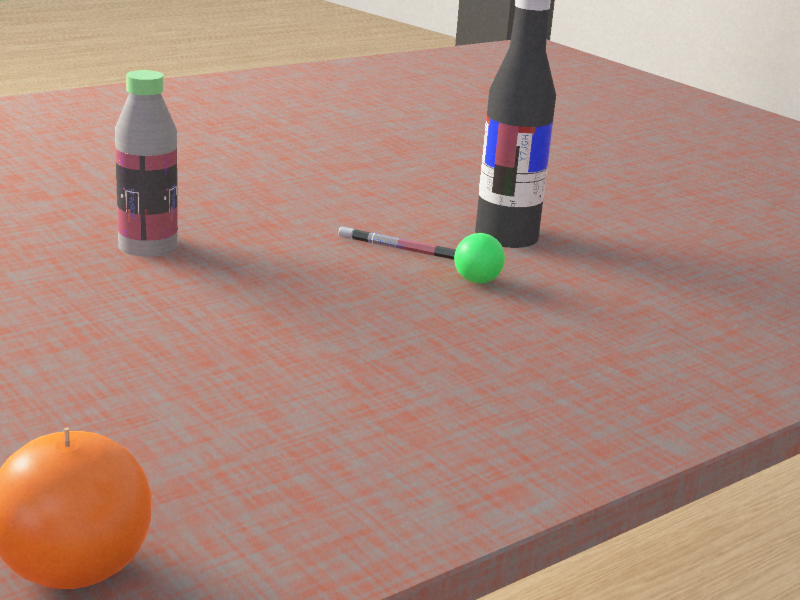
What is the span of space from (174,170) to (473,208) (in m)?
0.318

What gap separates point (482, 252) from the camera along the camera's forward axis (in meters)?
1.021

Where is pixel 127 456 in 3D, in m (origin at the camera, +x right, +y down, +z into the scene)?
(-0.143, 0.082, 0.645)

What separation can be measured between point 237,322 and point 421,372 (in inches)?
6.11

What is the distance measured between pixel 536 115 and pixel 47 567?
0.624 m

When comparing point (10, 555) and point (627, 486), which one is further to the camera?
point (627, 486)

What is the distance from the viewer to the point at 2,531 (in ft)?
2.015

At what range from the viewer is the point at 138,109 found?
1.006 m

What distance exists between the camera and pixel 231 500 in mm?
731

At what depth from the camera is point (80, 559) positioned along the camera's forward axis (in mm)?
613

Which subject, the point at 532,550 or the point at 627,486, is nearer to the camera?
the point at 532,550

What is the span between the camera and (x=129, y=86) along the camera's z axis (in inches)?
39.51

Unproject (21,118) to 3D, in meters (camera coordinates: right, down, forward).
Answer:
(-0.425, -0.204, 1.379)

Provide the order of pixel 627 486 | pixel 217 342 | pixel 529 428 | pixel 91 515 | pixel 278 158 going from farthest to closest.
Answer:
1. pixel 278 158
2. pixel 217 342
3. pixel 529 428
4. pixel 627 486
5. pixel 91 515

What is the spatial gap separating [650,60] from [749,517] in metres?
2.748

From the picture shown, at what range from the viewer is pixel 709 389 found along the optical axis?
0.901 metres

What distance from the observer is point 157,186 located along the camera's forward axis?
1.028 m
